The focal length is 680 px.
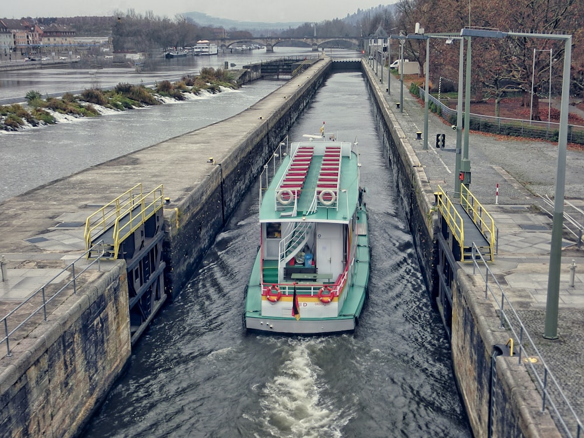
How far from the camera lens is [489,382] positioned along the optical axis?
603 inches

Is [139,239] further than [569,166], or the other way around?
[569,166]

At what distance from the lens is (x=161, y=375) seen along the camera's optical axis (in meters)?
20.7

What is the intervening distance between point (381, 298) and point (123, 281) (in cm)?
1025

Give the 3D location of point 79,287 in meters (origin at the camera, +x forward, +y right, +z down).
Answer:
(18.73, -5.87, 1.88)

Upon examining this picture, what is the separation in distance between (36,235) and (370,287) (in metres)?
12.8

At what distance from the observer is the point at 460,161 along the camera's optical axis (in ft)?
92.0

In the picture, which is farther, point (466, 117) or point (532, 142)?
point (532, 142)

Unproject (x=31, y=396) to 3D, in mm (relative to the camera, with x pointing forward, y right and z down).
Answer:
(14602, -5623, 3835)

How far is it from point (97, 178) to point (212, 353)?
15675 millimetres

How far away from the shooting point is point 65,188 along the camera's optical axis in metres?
31.9

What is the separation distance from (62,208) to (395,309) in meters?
14.4

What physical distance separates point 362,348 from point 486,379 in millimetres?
6662

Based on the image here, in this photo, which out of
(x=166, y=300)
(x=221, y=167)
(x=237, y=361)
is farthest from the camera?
(x=221, y=167)

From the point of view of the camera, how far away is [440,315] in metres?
24.4

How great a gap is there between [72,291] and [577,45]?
4691 centimetres

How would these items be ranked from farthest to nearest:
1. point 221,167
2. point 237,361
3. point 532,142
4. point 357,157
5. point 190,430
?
point 532,142
point 221,167
point 357,157
point 237,361
point 190,430

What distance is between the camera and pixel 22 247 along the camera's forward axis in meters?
22.8

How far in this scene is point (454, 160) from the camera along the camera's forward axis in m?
40.2

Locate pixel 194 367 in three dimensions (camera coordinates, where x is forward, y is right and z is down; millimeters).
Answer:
(21172, -3041, 4648)

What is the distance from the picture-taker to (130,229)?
72.9 ft

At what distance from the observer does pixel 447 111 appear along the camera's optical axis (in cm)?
5584

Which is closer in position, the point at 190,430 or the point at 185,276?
the point at 190,430
